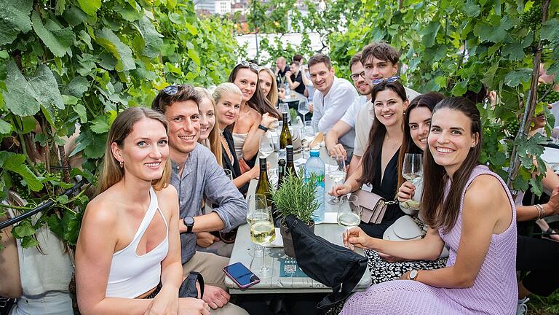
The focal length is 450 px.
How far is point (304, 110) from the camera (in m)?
4.770
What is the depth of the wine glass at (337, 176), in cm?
266.0
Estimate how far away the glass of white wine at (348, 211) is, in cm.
193.9
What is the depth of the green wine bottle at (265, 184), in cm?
247.5
